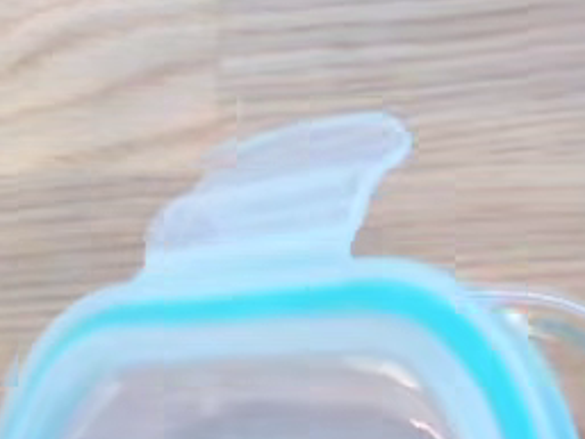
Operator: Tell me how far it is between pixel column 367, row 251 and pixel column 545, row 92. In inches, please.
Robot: 2.1 inches
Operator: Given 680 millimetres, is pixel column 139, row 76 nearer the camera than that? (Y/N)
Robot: Y
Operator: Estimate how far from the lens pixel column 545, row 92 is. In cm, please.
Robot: 30.5 centimetres
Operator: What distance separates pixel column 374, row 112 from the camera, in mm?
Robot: 310 millimetres
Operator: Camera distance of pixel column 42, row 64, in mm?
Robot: 324 millimetres
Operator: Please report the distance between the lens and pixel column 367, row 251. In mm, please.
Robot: 303 millimetres
